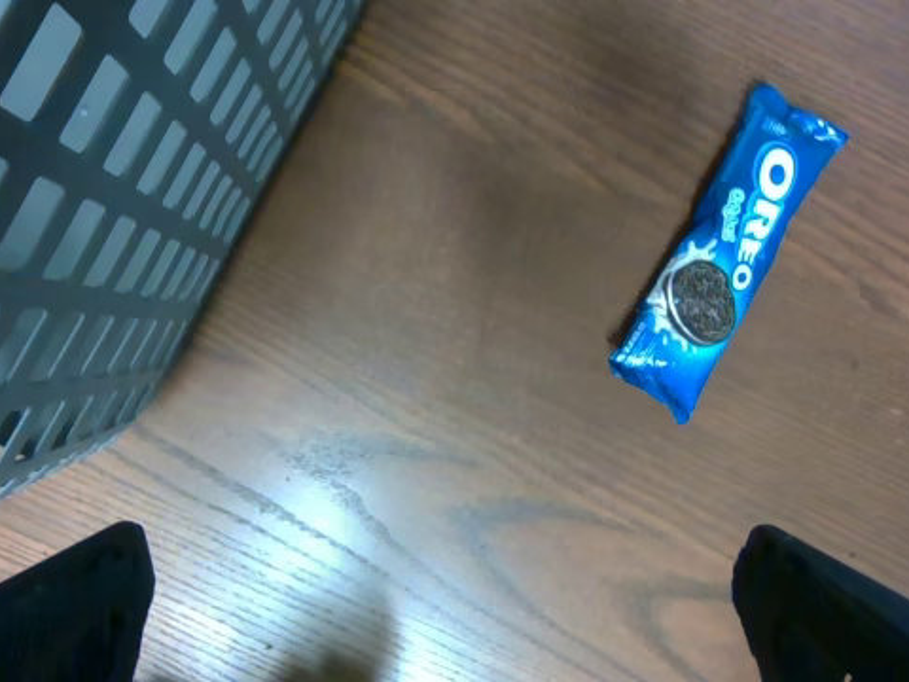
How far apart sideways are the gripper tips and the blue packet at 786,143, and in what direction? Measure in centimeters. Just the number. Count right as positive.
20.2

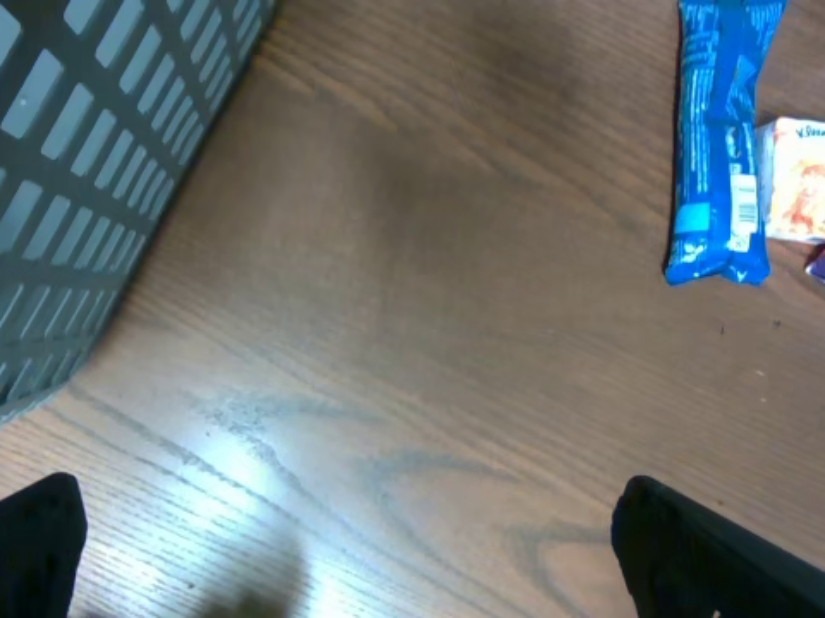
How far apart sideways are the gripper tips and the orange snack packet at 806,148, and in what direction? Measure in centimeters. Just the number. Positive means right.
29.4

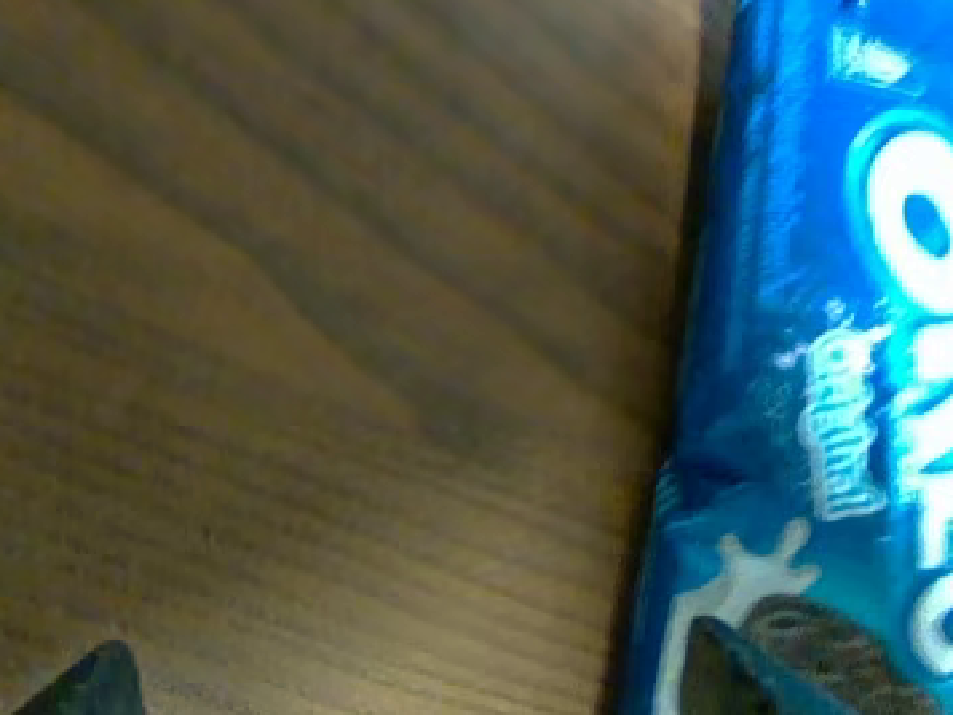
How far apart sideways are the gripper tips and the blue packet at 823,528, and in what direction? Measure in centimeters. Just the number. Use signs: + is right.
6.9

